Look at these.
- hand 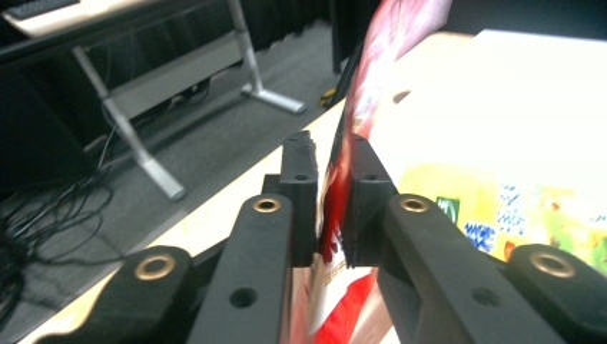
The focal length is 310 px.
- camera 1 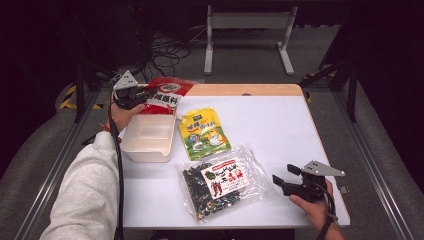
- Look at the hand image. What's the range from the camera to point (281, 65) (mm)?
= 2187
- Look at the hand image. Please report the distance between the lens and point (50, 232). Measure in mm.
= 1276
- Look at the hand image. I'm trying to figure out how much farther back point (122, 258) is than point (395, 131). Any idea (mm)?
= 753
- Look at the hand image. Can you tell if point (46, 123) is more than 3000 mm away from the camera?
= no
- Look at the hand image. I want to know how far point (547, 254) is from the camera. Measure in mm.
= 62
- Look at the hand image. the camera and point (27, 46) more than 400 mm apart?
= yes
